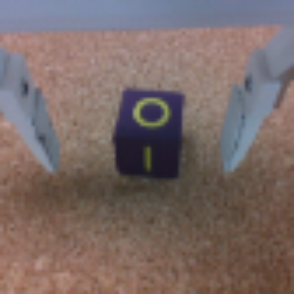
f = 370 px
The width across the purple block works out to 3.2 cm.
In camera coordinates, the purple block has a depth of 18.5 cm.
